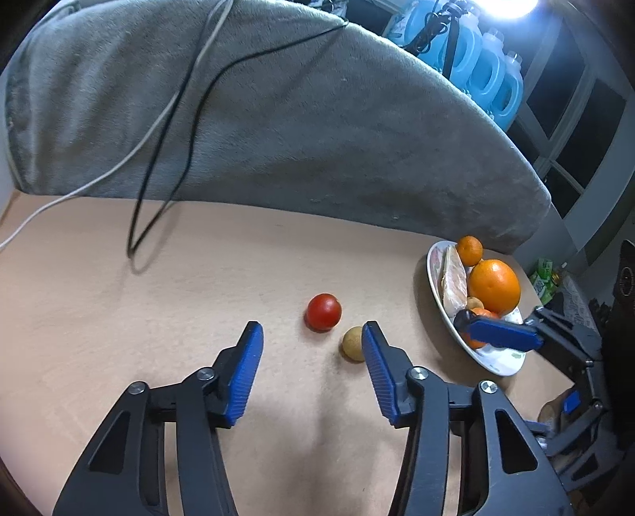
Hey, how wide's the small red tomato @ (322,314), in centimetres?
2.4 centimetres.

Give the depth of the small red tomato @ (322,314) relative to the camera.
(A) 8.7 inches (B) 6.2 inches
(B)

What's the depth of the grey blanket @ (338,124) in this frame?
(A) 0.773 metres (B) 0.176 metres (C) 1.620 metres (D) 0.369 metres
(B)

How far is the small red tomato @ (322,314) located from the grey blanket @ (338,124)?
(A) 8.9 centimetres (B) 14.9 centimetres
(B)

